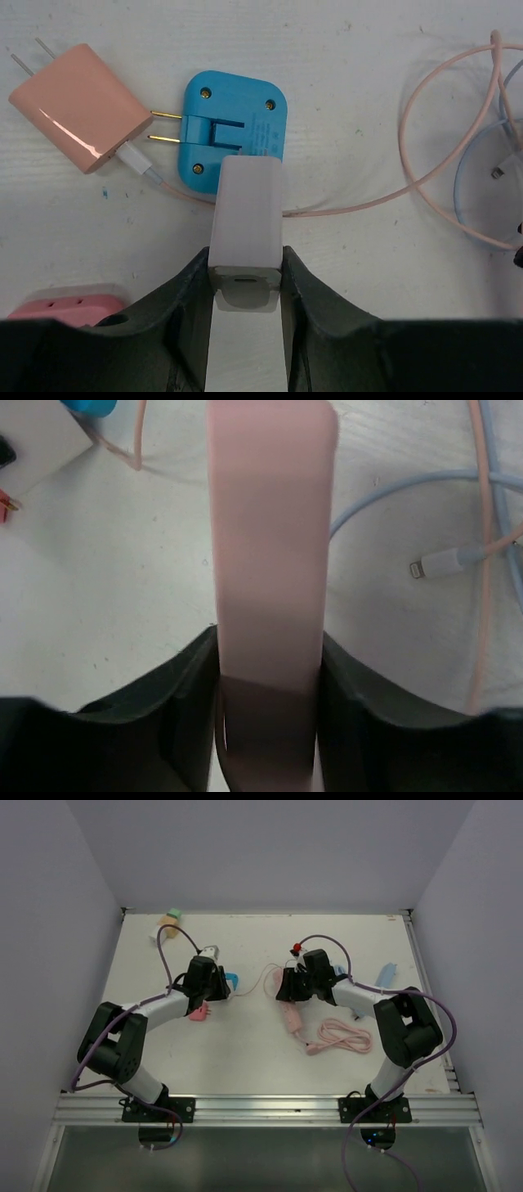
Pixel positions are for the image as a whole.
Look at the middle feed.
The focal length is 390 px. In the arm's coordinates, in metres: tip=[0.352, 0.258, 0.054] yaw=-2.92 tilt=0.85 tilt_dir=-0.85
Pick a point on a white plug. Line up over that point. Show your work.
White plug: at (16, 422)
Where the gripper would land: (307, 613)
Error right in the image ≈ -0.139 m
Error up in the image ≈ 0.095 m
Image right, in the arm's axes = (cos(yaw), sin(yaw)) = (cos(-2.92), sin(-2.92)) = (-0.976, -0.220)
Image up, in the arm's axes = (-sin(yaw), cos(yaw)) = (0.220, -0.976)
Move = error right × image right + error up × image up = -0.139 × (-0.976, -0.220) + 0.095 × (0.220, -0.976) = (0.157, -0.062) m
Target = tip + move = (0.352, 0.258) + (0.157, -0.062) = (0.509, 0.196) m
Distance to move = √(0.157² + (-0.062)²) = 0.169 m
Lined up already (within 0.02 m)? 0.169 ≥ 0.02, so no
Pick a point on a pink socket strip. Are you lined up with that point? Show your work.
Pink socket strip: at (270, 495)
Where the gripper would land: (307, 613)
Error right in the image ≈ 0.027 m, ignoring height (the point only appears left of the landing spot because of the viewpoint)
Error up in the image ≈ 0.048 m
Image right, in the arm's axes = (cos(yaw), sin(yaw)) = (cos(-2.92), sin(-2.92)) = (-0.976, -0.220)
Image up, in the arm's axes = (-sin(yaw), cos(yaw)) = (0.220, -0.976)
Move = error right × image right + error up × image up = 0.027 × (-0.976, -0.220) + 0.048 × (0.220, -0.976) = (-0.016, -0.053) m
Target = tip + move = (0.352, 0.258) + (-0.016, -0.053) = (0.336, 0.205) m
Distance to move = √((-0.016)² + (-0.053)²) = 0.055 m
Lined up (within 0.02 m)? 0.055 ≥ 0.02, so no
